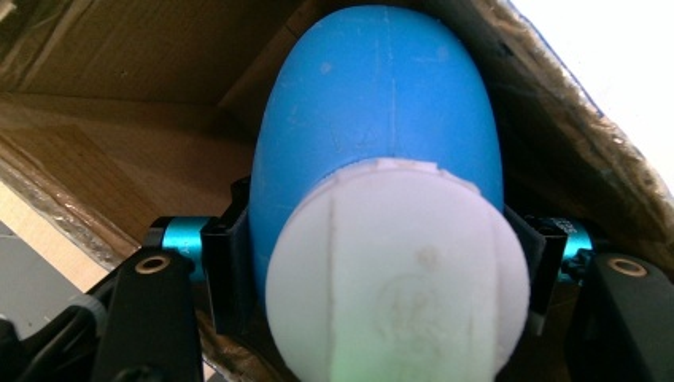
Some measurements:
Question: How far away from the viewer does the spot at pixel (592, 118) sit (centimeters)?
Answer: The depth is 5.8 centimeters.

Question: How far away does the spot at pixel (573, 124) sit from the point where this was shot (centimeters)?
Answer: I'd estimate 6.2 centimeters.

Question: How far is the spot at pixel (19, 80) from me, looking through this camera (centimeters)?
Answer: 9.5 centimeters.

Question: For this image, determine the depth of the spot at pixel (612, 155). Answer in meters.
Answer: Roughly 0.061 meters from the viewpoint.

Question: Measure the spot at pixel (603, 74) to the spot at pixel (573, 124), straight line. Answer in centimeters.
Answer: About 19.8 centimeters, straight-line.

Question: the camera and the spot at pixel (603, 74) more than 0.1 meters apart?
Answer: yes

